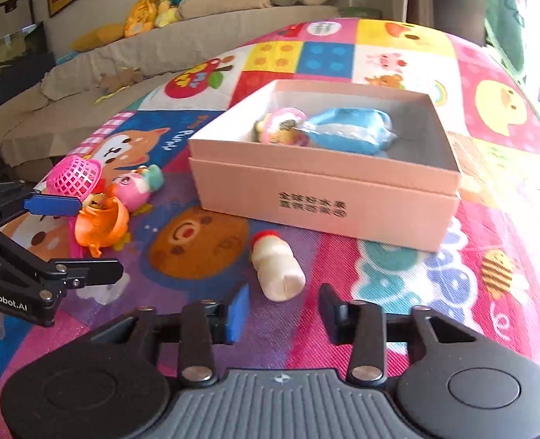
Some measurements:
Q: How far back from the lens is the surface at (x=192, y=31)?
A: 114.5 centimeters
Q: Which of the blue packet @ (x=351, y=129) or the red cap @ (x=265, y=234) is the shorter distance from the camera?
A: the red cap
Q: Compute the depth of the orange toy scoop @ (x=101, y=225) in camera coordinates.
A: 21.9 centimeters
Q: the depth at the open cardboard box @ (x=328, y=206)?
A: 19.8 centimeters
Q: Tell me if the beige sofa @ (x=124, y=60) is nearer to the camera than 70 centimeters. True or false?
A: false
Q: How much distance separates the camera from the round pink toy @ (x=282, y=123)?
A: 28.0 centimeters
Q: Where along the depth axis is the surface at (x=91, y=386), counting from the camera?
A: 4.5 centimeters
